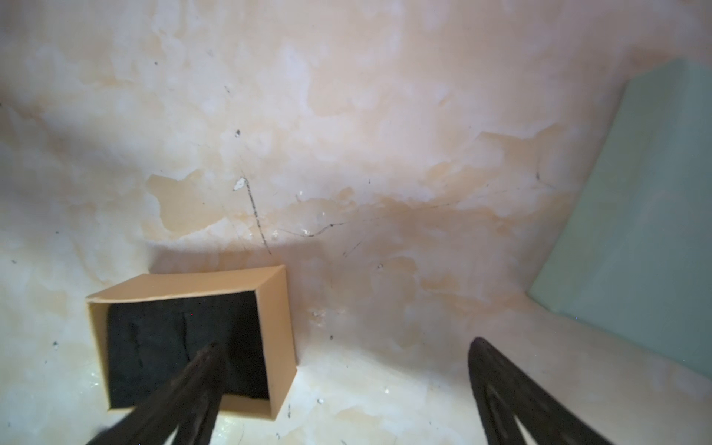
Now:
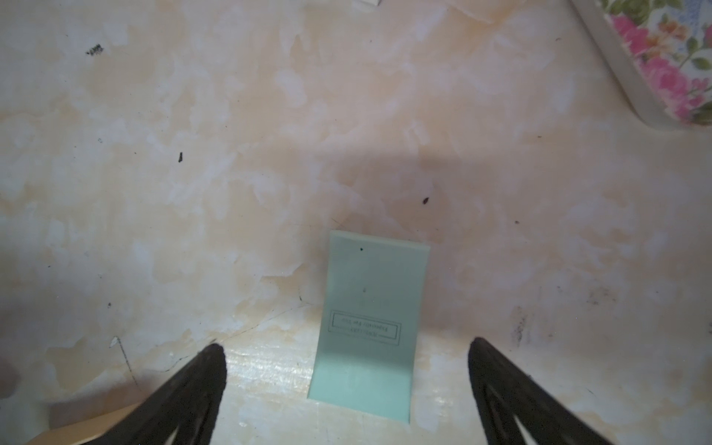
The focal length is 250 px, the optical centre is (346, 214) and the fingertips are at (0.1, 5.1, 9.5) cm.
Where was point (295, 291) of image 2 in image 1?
[531, 164]
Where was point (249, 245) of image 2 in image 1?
[469, 80]
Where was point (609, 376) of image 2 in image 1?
out of view
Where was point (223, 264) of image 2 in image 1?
[422, 103]
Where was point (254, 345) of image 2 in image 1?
[446, 228]
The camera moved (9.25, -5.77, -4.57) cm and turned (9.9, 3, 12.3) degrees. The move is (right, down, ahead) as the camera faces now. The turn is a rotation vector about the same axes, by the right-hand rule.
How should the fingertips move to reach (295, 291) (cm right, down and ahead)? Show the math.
In image 1: (531, 164)
Lens distortion: small
Corrected for the turn = (531, 164) rotated by (-9.9, -3, -12.3) degrees = (497, 174)
Shift in x = 497 − 295 = 202 px
Pixels from centre = 497 − 346 = 151 px
Depth = (focal length × move right − pixels from centre × move ahead) ÷ shift = (250 × 9.25 − 151 × (-4.57)) ÷ 202 = (2312.5 − (-690.07)) ÷ 202 = 3002.57 ÷ 202 = 14.9 cm
Right of the camera ≈ -3.1 cm
Down from the camera ≈ 4.3 cm
Offset = (right, down, depth) − fingertips = (-3.1, 4.3, 14.9) − (0.1, 5.1, 9.5) = (-3.2, -0.8, 5.4) cm
Between the fingers? no
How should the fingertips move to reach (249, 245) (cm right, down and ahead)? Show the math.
In image 1: (469, 80)
Lens distortion: small
Corrected for the turn = (469, 80) rotated by (-9.9, -3, -12.3) degrees = (421, 114)
Shift in x = 421 − 249 = 172 px
Pixels from centre = 421 − 346 = 75 px
Depth = (focal length × move right − pixels from centre × move ahead) ÷ shift = (250 × 9.25 − 75 × (-4.57)) ÷ 172 = (2312.5 − (-342.75)) ÷ 172 = 2655.25 ÷ 172 = 15.4 cm
Right of the camera = (x − centre x) × depth ÷ focal length = (249 − 346) × 15.4 ÷ 250 = -6.0 cm
Down from the camera = (y − centre y) × depth ÷ focal length = (245 − 214) × 15.4 ÷ 250 = 1.9 cm
Offset = (right, down, depth) − fingertips = (-6.0, 1.9, 15.4) − (0.1, 5.1, 9.5) = (-6.1, -3.2, 5.9) cm
Between the fingers? no
